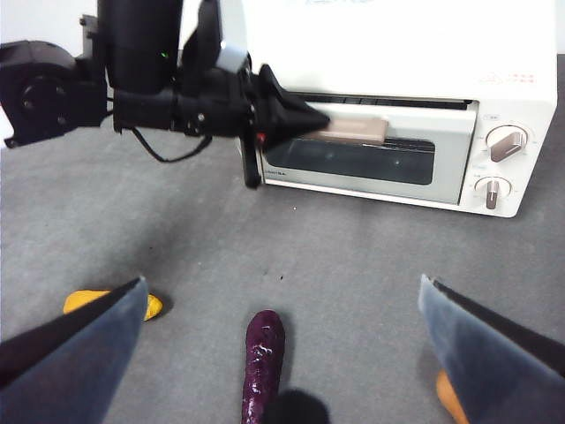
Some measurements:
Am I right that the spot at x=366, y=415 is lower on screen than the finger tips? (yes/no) yes
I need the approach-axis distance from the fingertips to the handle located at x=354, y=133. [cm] 28.8 centimeters
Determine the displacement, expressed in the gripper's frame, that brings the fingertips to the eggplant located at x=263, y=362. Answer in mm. 27 millimeters left, then 234 millimeters down, then 224 millimeters forward
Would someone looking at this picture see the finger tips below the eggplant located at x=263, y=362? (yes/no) no
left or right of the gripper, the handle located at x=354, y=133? right
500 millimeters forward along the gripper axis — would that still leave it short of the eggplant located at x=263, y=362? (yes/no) no
